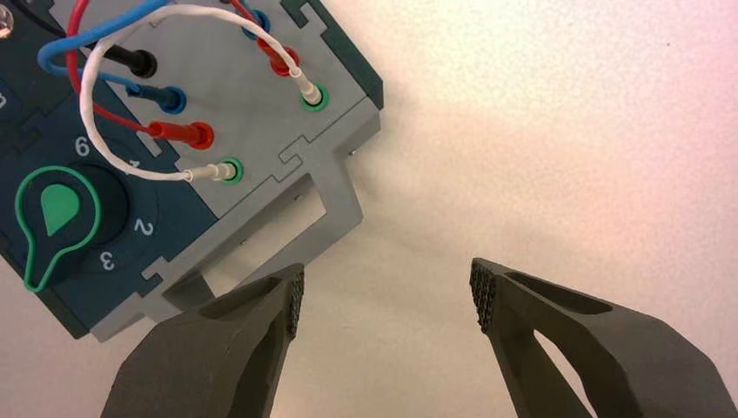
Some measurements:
Estimate the depth separation of pixel (660, 256) relative to pixel (235, 185). Use centimetres. Number only.

7.1

What is the distance between pixel (660, 256) and pixel (506, 340), measured point to point (centimetres)? Number only.

21.8

Estimate the camera's range to pixel (698, 120). Use centimetres. Number only.

25.3

For this image, is the camera closer to pixel (506, 340) or not, when compared with pixel (233, 109)?

Yes.

Need the closer of pixel (265, 151) and pixel (86, 353) to the camera.

pixel (265, 151)

dist pixel (265, 151) to pixel (235, 185) (centimetres)? Number only.

2.4

I'm wondering how far pixel (86, 353) is from pixel (233, 109). Use centimetres. Number only.

24.7

